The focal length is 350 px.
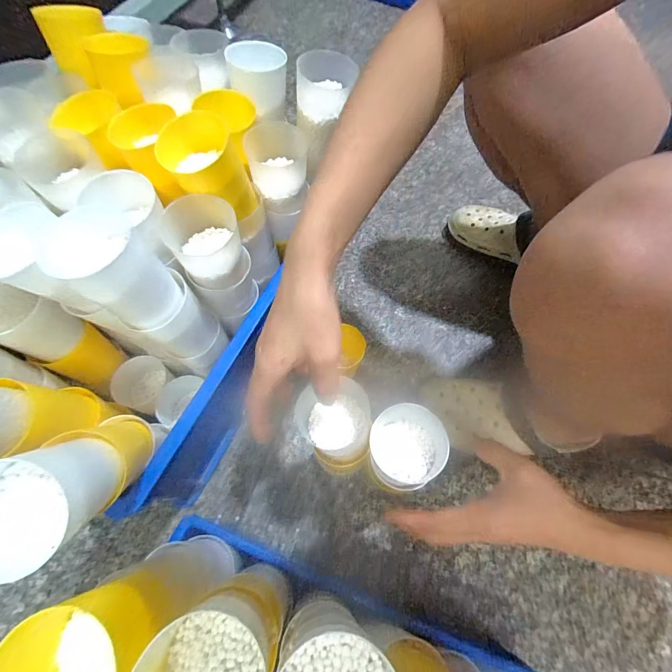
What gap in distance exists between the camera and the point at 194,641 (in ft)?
0.65

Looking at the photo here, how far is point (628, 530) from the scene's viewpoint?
264 mm

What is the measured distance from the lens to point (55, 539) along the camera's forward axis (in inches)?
7.85

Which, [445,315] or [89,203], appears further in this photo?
[445,315]

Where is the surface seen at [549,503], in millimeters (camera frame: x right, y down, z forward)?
(170, 133, 276)

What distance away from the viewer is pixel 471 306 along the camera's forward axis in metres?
0.60

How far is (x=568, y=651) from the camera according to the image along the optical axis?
40.0 centimetres

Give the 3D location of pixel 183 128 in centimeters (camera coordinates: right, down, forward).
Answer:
(-13.3, -18.2, 30.2)

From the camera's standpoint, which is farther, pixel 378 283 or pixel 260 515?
pixel 378 283

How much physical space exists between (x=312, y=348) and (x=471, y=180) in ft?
2.21

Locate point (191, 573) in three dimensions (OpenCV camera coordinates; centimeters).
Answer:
(-11.3, 18.5, 27.1)

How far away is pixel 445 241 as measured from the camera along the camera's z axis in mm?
664

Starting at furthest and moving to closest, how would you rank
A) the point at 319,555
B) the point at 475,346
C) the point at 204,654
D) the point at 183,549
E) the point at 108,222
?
the point at 475,346 → the point at 319,555 → the point at 108,222 → the point at 183,549 → the point at 204,654

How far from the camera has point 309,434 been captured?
0.32m

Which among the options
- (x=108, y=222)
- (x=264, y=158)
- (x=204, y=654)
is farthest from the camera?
(x=264, y=158)

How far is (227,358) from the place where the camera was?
1.250 ft

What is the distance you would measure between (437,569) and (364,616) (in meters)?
0.16

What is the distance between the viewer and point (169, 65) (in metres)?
0.36

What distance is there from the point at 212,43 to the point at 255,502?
22.39 inches

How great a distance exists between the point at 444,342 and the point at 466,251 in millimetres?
199

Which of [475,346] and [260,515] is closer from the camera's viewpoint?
[260,515]

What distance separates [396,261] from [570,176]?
0.30m

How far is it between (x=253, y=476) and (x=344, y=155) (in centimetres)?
41.3
